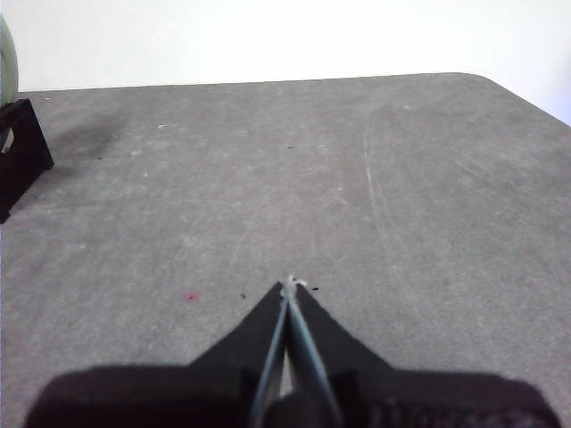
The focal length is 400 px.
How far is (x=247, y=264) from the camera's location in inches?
12.47

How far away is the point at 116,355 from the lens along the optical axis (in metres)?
0.249

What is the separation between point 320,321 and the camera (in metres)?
0.100

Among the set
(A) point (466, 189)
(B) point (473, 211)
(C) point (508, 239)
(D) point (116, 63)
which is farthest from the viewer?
(D) point (116, 63)

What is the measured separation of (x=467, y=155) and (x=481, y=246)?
17.2 cm

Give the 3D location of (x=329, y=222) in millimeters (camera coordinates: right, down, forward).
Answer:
(33, 9, 362)

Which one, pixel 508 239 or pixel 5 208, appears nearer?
pixel 508 239

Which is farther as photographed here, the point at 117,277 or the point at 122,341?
the point at 117,277

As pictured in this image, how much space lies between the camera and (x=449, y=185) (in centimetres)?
41.1

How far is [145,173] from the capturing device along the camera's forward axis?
1.450 feet

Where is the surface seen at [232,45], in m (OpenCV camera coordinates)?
(-0.102, -0.283, 0.681)

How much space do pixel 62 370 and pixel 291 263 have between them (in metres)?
0.165

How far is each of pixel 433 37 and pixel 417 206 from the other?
17.50 inches

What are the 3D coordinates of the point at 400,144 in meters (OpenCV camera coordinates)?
(0.133, -0.085, 0.499)

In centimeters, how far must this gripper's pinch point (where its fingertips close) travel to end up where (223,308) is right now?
15.9

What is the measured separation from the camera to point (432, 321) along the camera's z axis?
10.56 inches

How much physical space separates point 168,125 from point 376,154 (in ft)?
0.944

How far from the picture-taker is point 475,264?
1.029 feet

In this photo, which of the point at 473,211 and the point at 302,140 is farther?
the point at 302,140

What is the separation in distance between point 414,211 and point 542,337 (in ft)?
0.489

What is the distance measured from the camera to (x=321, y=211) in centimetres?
37.6

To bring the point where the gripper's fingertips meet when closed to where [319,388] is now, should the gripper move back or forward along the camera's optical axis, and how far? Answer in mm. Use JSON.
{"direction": "back", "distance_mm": 54}

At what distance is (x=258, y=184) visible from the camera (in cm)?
42.1

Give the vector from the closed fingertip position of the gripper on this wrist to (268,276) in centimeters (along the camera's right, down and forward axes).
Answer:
(-1.8, 2.3, 17.1)

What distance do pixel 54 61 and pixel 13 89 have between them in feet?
1.025

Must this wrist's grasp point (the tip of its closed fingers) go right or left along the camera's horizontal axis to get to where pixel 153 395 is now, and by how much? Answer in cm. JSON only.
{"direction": "left", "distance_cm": 1.8}

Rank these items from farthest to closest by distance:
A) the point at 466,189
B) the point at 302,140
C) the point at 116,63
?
the point at 116,63 → the point at 302,140 → the point at 466,189
